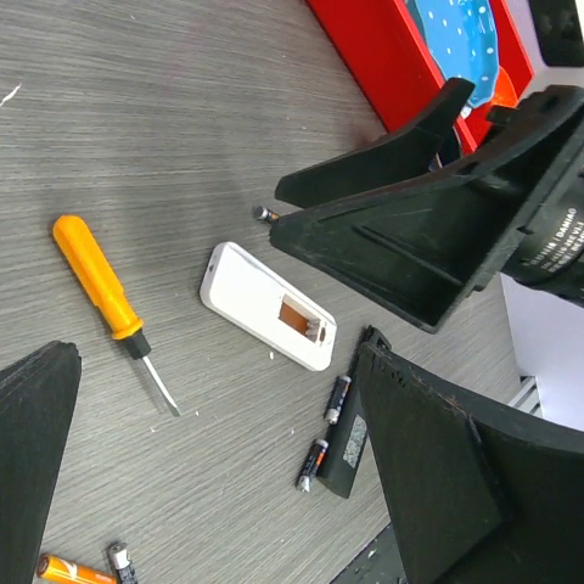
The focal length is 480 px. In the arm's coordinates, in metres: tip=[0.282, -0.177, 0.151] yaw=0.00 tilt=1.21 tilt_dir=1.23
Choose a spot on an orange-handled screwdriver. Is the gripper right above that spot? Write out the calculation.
Orange-handled screwdriver: at (74, 237)
Where the gripper would land: (50, 369)
Gap right in the picture ≈ 0.001 m
Gap up in the picture ≈ 0.068 m
Picture right, in the arm's axes = (cos(yaw), sin(yaw)) = (cos(0.00), sin(0.00)) = (1.000, 0.000)
Picture up, in the arm's axes = (-sin(yaw), cos(yaw)) = (0.000, 1.000)
Move = gap right × picture right + gap up × picture up = 0.001 × (1.000, 0.000) + 0.068 × (0.000, 1.000) = (0.001, 0.068) m
New position = tip + move = (0.282, -0.177) + (0.001, 0.068) = (0.283, -0.109) m
Length of the move = √(0.001² + 0.068²) = 0.068 m
Lined up (within 0.02 m)? 0.068 ≥ 0.02, so no
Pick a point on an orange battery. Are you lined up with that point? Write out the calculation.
Orange battery: at (59, 565)
Where the gripper would land: (50, 369)
Gap right in the picture ≈ 0.008 m
Gap up in the picture ≈ -0.096 m
Picture right, in the arm's axes = (cos(yaw), sin(yaw)) = (cos(0.00), sin(0.00)) = (1.000, 0.000)
Picture up, in the arm's axes = (-sin(yaw), cos(yaw)) = (0.000, 1.000)
Move = gap right × picture right + gap up × picture up = 0.008 × (1.000, 0.000) + (-0.096) × (0.000, 1.000) = (0.008, -0.096) m
New position = tip + move = (0.282, -0.177) + (0.008, -0.096) = (0.290, -0.273) m
Length of the move = √(0.008² + (-0.096)²) = 0.096 m
Lined up (within 0.02 m)? 0.096 ≥ 0.02, so no
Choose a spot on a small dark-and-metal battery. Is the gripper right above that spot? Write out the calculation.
Small dark-and-metal battery: at (318, 449)
Where the gripper would land: (50, 369)
Gap right in the picture ≈ 0.215 m
Gap up in the picture ≈ -0.057 m
Picture right, in the arm's axes = (cos(yaw), sin(yaw)) = (cos(0.00), sin(0.00)) = (1.000, 0.000)
Picture up, in the arm's axes = (-sin(yaw), cos(yaw)) = (0.000, 1.000)
Move = gap right × picture right + gap up × picture up = 0.215 × (1.000, 0.000) + (-0.057) × (0.000, 1.000) = (0.215, -0.057) m
New position = tip + move = (0.282, -0.177) + (0.215, -0.057) = (0.497, -0.234) m
Length of the move = √(0.215² + (-0.057)²) = 0.222 m
Lined up (within 0.02 m)? 0.222 ≥ 0.02, so no
